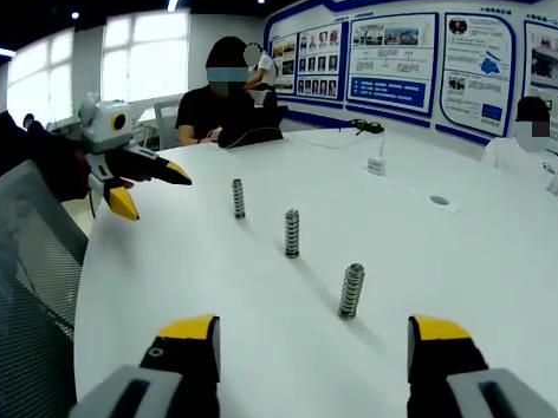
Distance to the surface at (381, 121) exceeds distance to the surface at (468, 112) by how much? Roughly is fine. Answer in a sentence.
The surface at (381, 121) sits deeper in the scene than the surface at (468, 112), by 3 feet.

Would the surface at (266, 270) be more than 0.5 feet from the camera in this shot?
yes

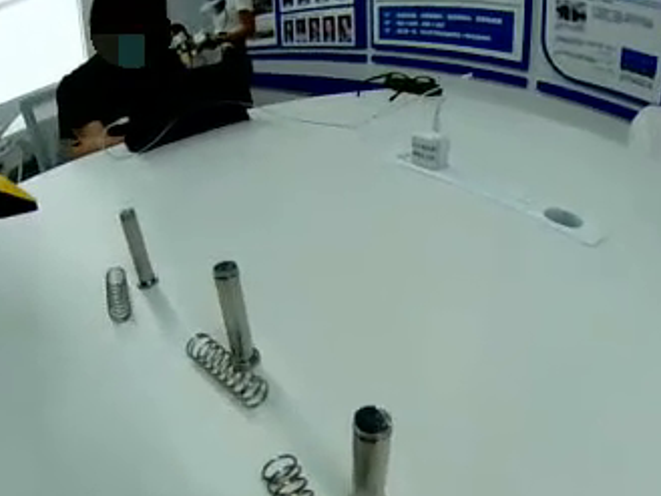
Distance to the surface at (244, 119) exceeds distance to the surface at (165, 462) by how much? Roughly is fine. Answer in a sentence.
The surface at (244, 119) sits deeper in the scene than the surface at (165, 462), by 2 feet.

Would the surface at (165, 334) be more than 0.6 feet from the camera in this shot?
yes

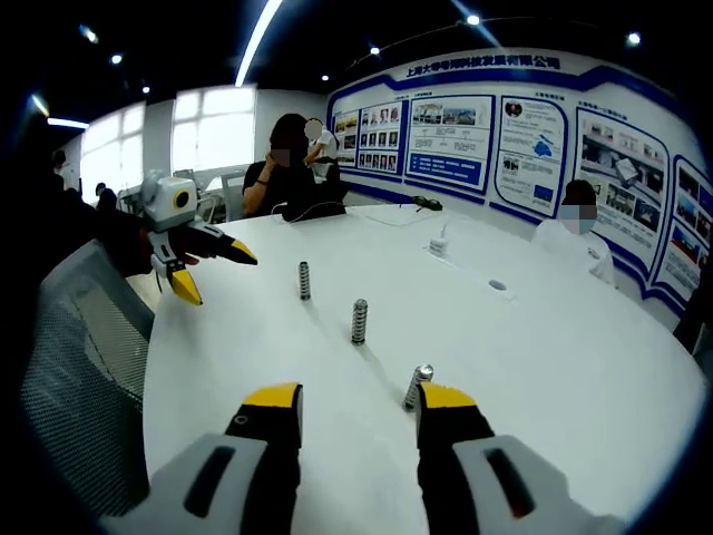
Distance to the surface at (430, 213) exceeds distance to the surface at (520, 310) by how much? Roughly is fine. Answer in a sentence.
The surface at (430, 213) sits deeper in the scene than the surface at (520, 310), by 2 feet.

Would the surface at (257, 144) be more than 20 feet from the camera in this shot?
no

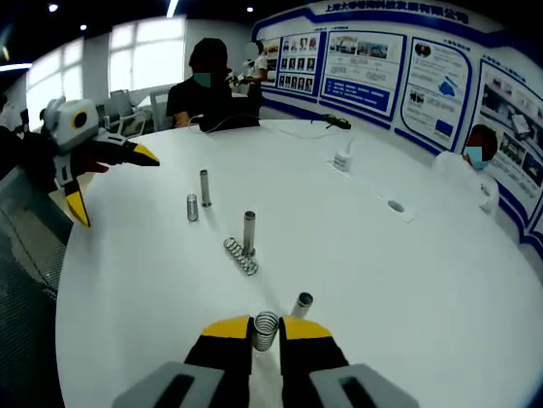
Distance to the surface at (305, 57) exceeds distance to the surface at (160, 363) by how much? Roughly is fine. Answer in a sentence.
The surface at (305, 57) sits deeper in the scene than the surface at (160, 363), by 8 feet.

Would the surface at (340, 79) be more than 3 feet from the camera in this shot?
yes

